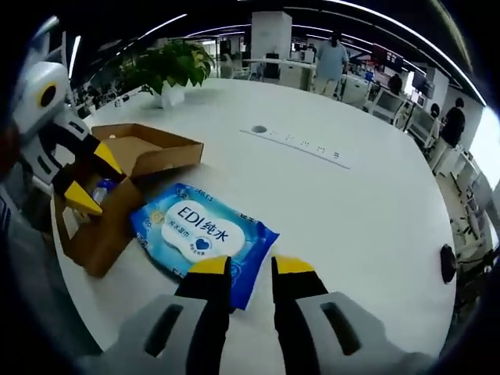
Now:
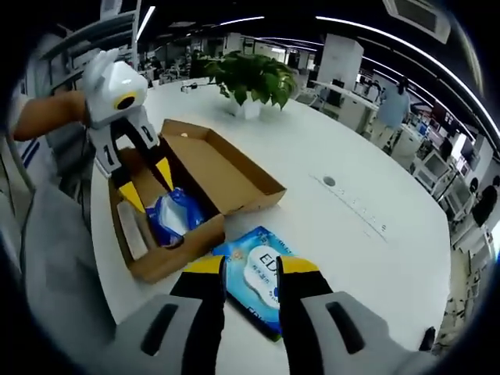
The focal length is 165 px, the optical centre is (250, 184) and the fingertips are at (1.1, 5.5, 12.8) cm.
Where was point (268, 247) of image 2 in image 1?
[188, 201]
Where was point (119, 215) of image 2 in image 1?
[63, 219]
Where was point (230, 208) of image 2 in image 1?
[132, 169]
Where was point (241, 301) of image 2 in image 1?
[165, 264]
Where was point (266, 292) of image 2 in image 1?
[186, 246]
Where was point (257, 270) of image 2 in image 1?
[175, 225]
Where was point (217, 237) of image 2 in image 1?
[134, 204]
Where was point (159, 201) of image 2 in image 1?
[93, 192]
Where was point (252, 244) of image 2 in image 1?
[171, 203]
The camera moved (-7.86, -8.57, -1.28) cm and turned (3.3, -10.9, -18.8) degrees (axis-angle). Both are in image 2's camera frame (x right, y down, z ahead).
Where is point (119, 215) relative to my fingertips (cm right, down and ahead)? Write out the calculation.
Same point in image 1: (63, 219)
Lens distortion: too large to triangulate
Depth by eye: about 21.1 cm
Right of the camera: about -22.4 cm
Down from the camera: about 5.2 cm
Offset = (right, down, depth) - fingertips = (-22.4, 5.2, 21.1) - (1.1, 5.5, 12.8) = (-23.5, -0.3, 8.3) cm
Is that point where the fingertips would close? no
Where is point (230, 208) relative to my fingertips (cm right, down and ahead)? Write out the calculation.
Same point in image 1: (132, 169)
Lens distortion: too large to triangulate
Depth by eye: about 23.8 cm
Right of the camera = (x - centre x) * depth / focal length = (230 - 250) * 23.8 / 165 = -2.9 cm
Down from the camera = (y - centre y) * depth / focal length = (208 - 184) * 23.8 / 165 = 3.5 cm
Offset = (right, down, depth) - fingertips = (-2.9, 3.5, 23.8) - (1.1, 5.5, 12.8) = (-4.0, -2.0, 11.0) cm
Is that point where the fingertips would close? no
